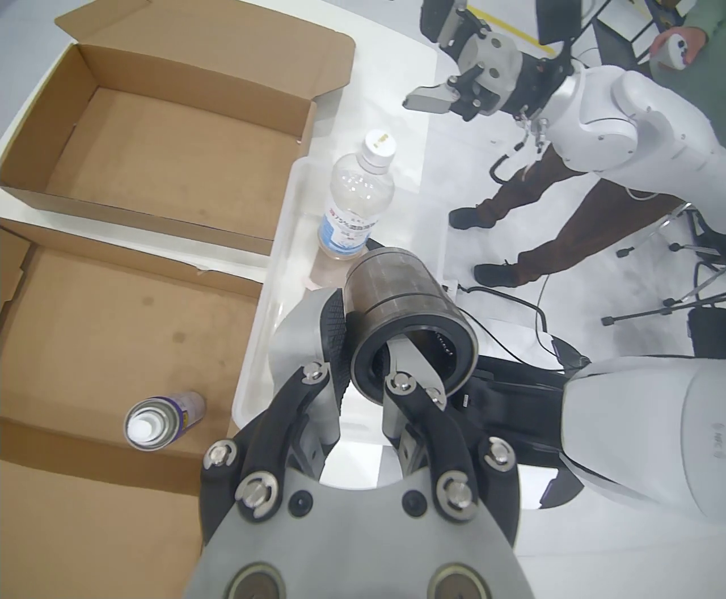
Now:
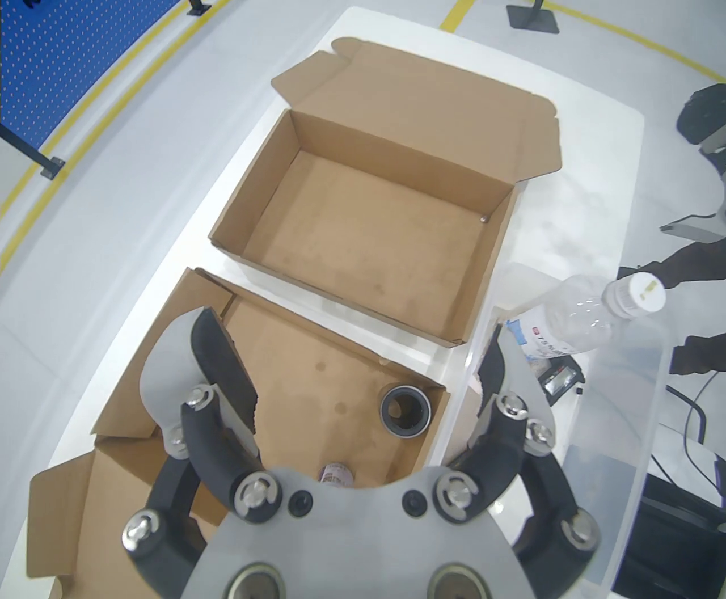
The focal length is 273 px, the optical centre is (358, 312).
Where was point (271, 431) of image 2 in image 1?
[104, 377]
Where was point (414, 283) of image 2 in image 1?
[240, 205]
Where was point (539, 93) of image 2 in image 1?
[341, 31]
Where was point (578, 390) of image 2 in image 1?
hidden
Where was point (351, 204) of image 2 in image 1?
[162, 136]
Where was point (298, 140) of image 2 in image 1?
[94, 77]
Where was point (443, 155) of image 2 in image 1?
[240, 75]
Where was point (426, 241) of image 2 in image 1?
[247, 166]
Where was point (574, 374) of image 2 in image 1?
hidden
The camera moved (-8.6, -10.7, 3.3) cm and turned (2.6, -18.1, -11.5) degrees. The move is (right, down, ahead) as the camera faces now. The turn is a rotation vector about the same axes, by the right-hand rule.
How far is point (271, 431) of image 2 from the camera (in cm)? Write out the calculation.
Match in image 1: (104, 377)
Lens distortion: too large to triangulate
Depth ≈ 32.9 cm
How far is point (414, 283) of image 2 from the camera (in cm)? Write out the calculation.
Match in image 1: (240, 205)
Lens distortion: small
With the camera's turn undone = (240, 205) rotated by (-2.6, 18.1, 11.5) degrees = (353, 214)
Disparity in y = 214 − 283 = -69 px
Pixels from centre = 214 − 312 = -98 px
Depth = (focal length × move down − pixels from centre × move ahead) / disparity = (273 × (-10.7) − (-98) × 3.3) / (-69) = (-2921.1 − (-323.4)) / (-69) = -2597.7 / (-69) = 37.6 cm
